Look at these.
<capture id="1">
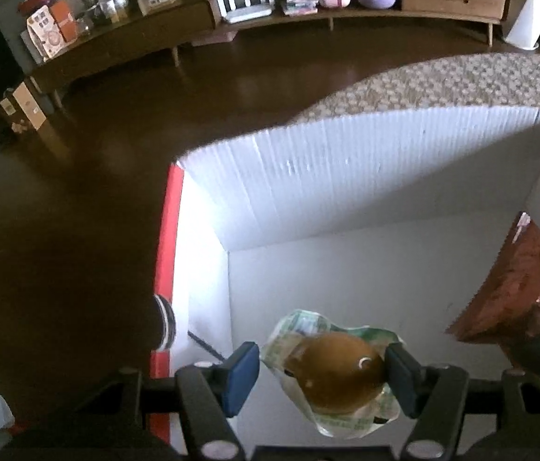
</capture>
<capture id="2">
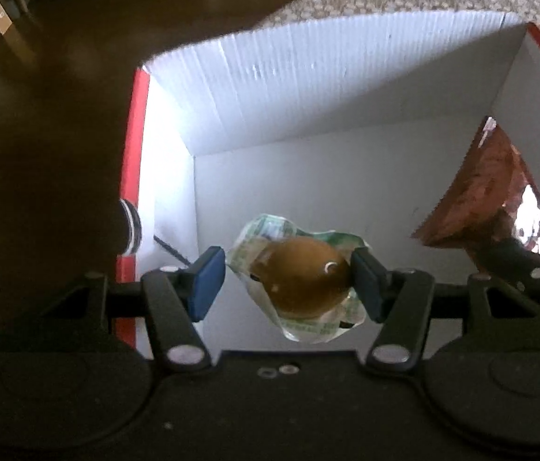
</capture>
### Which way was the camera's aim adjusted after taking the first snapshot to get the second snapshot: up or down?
down

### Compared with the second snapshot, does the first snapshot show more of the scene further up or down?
up

